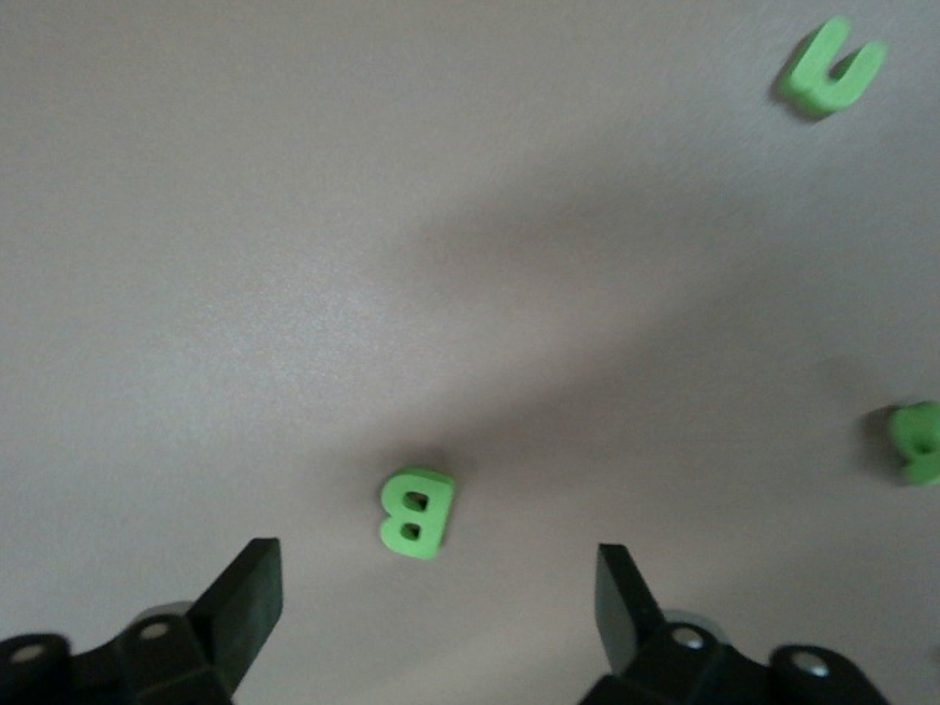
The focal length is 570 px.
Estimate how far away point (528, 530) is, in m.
0.21
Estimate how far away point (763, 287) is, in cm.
20.2
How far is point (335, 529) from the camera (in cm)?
21.6
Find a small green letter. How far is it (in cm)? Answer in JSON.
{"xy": [416, 492], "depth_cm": 21.6}
